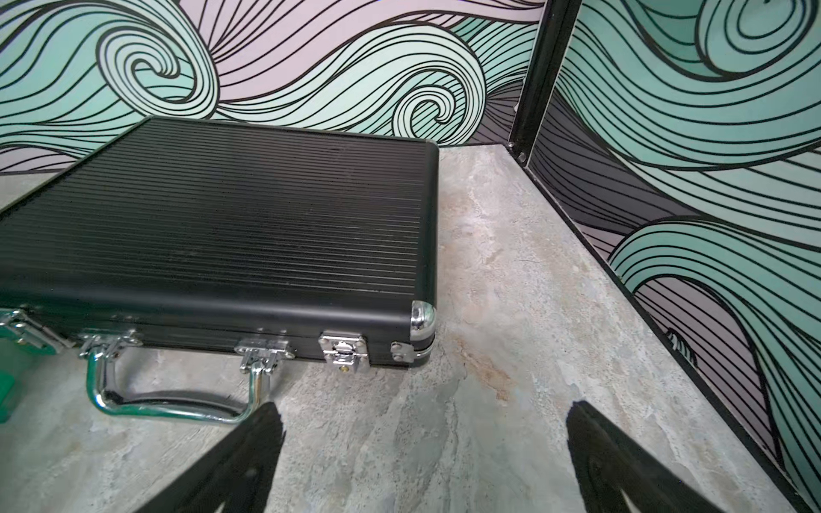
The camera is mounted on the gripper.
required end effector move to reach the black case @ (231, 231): 13 cm to the left, then 1 cm up, then 12 cm forward
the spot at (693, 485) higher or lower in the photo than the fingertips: lower
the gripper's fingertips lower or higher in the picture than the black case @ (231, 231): lower
